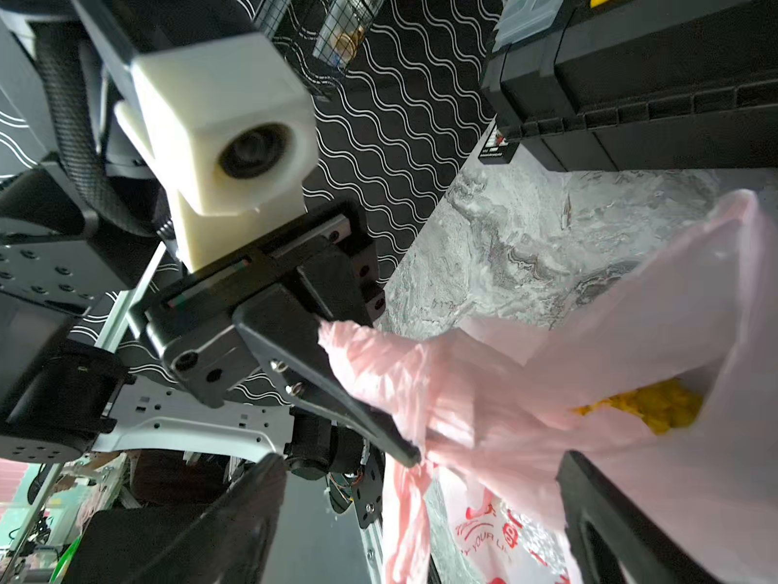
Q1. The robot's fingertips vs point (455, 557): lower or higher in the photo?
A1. The robot's fingertips are higher in the photo.

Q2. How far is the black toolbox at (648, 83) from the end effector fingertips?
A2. I'd put it at 32.4cm.

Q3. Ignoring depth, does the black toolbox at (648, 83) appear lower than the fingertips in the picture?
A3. No.

